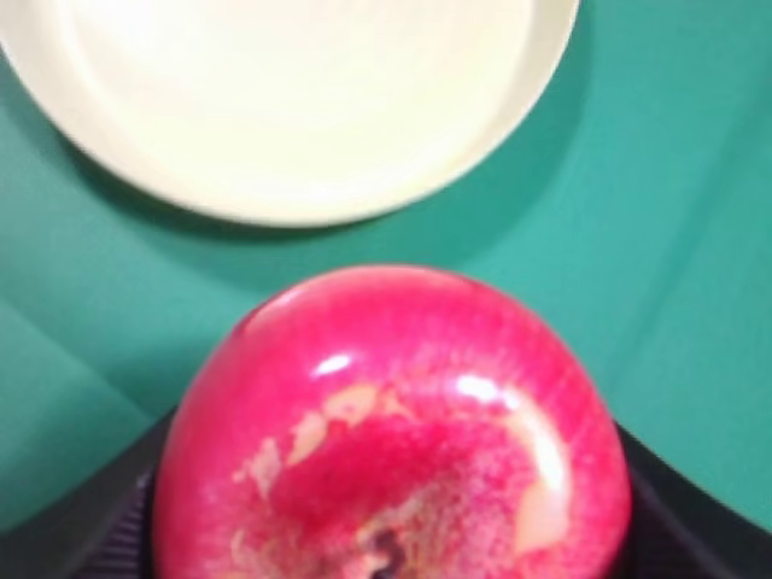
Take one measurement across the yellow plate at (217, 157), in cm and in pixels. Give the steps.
Real size ≈ 15.9 cm
Edges: (46, 113), (526, 113)
Size in the image = 526 − 46 = 480 px
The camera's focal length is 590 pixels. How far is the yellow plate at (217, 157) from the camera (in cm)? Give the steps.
Depth = focal length × real size ÷ size in the image = 590 × 15.9 ÷ 480 = 19.5 cm
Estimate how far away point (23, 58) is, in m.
0.193
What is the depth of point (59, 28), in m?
0.204
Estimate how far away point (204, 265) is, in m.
0.203
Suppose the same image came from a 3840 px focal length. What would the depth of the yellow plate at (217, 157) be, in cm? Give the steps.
Depth = focal length × real size ÷ size in the image = 3840 × 15.9 ÷ 480 = 127.2 cm
